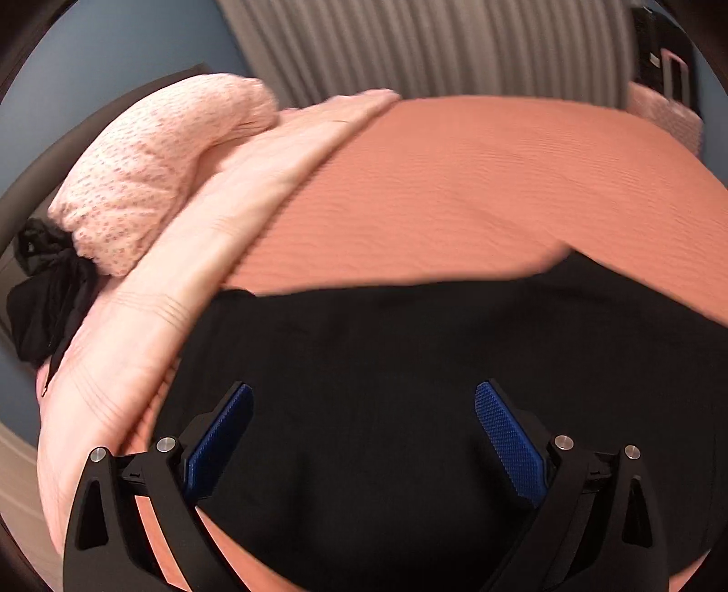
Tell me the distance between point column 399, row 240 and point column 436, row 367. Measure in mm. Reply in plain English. roughly 178 millimetres
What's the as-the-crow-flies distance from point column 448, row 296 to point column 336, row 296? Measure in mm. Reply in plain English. Roughly 83 millimetres.
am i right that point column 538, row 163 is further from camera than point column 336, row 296 Yes.
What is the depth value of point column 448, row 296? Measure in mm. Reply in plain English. The depth is 203 millimetres.
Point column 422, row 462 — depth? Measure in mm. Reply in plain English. Around 130 millimetres.
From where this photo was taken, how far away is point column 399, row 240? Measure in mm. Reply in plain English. Estimated at 301 millimetres.
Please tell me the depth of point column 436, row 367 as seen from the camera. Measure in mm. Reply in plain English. I'd estimate 162 millimetres.
